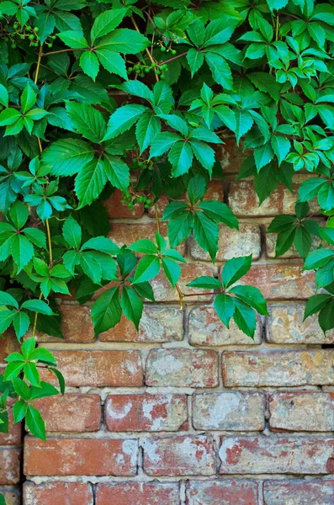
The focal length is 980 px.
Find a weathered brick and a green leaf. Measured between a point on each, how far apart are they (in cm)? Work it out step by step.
Weathered brick: at (80, 457), depth ~ 222.2 cm
Green leaf: at (66, 156), depth ~ 202.0 cm
Offset across the image ~ 66.0 cm
Depth offset = 222.2 - 202.0 = 20.2 cm
Total distance = sqrt(offset across the image**2 + depth offset**2) = sqrt(66.0**2 + 20.2**2) = 69.0 cm
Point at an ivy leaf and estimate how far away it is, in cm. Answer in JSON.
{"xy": [90, 182], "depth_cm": 200.2}
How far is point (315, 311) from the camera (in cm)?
217.7
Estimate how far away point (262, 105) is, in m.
2.110
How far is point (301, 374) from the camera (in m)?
2.228
